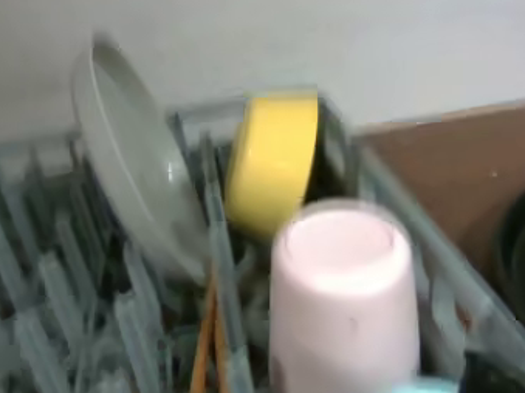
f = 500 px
> Need to know how long the yellow bowl located at 277,130 is before moving on. Roughly is fine.
approx. 10 centimeters
> Tell me the width of the yellow bowl located at 277,130 in the real world. Roughly is fine.
approx. 5 centimeters
